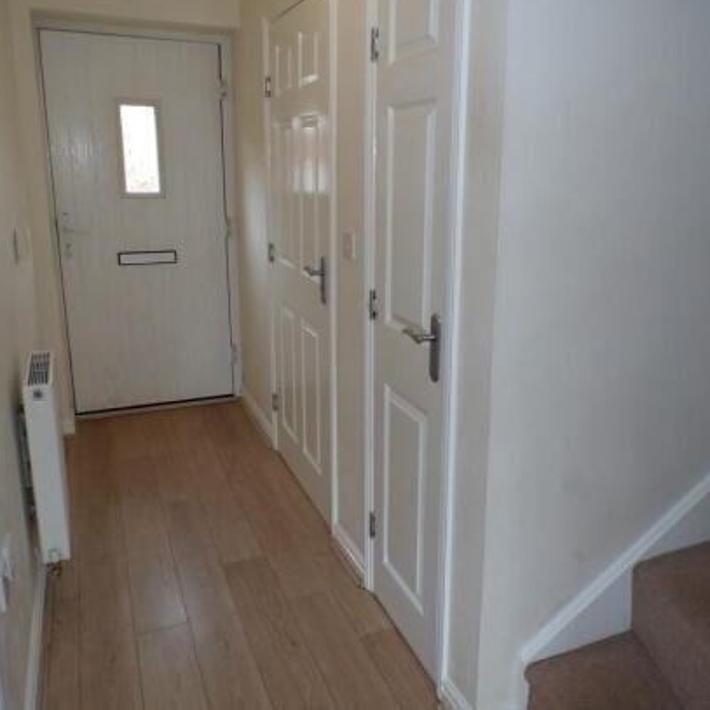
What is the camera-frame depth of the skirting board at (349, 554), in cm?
258.3
